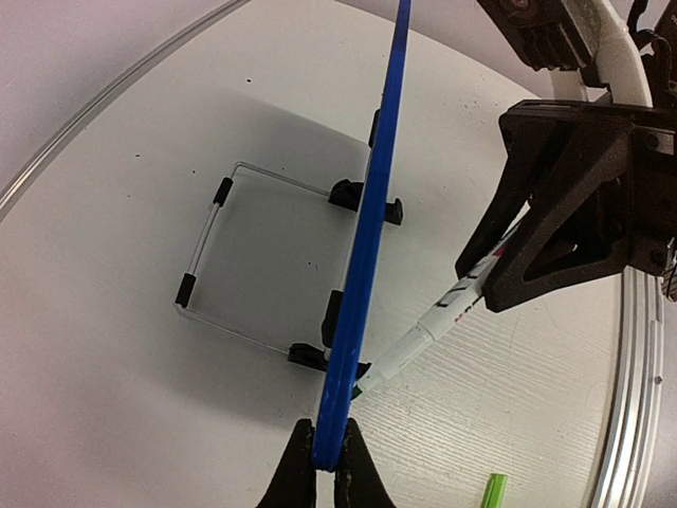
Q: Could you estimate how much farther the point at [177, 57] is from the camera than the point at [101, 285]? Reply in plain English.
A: 15.1 centimetres, approximately.
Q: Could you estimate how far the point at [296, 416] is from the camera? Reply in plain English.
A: 26.1 centimetres, roughly.
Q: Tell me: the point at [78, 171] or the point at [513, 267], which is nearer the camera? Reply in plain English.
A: The point at [513, 267] sits closer.
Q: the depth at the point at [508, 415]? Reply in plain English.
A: It's 28.3 centimetres away.
